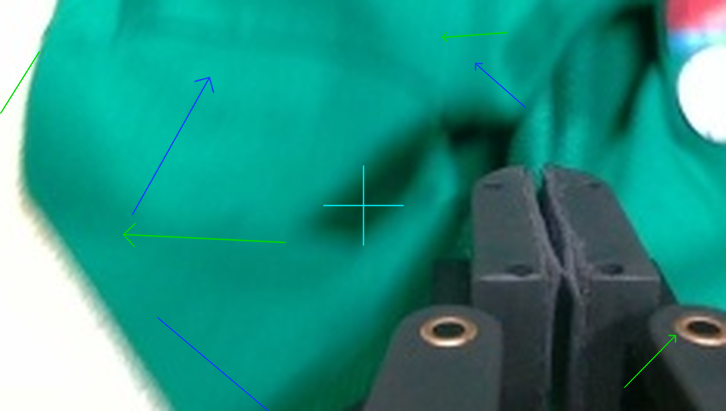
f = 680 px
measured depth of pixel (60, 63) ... 6.2 inches
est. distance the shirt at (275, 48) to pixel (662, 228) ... 3.5 inches
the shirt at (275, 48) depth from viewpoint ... 5.9 inches
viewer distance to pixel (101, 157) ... 5.2 inches
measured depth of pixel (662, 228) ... 5.0 inches
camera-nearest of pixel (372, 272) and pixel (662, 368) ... pixel (662, 368)
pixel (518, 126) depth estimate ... 5.5 inches
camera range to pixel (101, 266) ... 4.8 inches
